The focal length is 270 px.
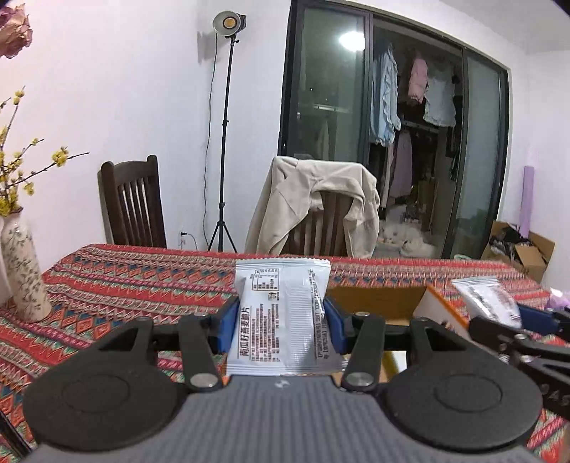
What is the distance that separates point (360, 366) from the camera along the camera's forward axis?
0.065 metres

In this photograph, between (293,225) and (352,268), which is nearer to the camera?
(352,268)

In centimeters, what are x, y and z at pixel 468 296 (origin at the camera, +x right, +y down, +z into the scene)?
(13.5, 4.3, 15.7)

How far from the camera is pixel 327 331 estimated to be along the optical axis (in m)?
0.124

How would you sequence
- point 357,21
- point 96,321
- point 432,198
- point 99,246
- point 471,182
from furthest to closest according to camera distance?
point 432,198 → point 471,182 → point 357,21 → point 99,246 → point 96,321

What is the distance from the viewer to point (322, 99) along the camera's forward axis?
72.67 inches

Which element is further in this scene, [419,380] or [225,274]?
[225,274]

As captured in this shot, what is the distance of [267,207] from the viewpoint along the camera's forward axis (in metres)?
1.164

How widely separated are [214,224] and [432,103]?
2.630m

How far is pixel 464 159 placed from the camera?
195.7cm

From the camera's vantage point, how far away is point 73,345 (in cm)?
28.0

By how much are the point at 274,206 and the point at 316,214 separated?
0.204 meters

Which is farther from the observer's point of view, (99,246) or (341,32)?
(341,32)

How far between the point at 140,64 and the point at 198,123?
0.755 metres

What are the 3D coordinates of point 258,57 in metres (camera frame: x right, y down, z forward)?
(-0.170, -1.252, 1.546)

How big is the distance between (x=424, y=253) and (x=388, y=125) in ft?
4.548

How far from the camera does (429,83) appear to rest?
89.48 inches

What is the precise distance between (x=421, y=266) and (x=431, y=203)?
3456mm

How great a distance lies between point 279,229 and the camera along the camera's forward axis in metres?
1.155

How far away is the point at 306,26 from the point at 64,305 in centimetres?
223.5

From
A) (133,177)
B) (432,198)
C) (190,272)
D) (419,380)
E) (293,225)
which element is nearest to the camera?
(419,380)

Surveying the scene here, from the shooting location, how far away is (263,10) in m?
1.423

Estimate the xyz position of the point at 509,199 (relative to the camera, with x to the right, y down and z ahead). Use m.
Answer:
(2.382, -0.393, 2.018)
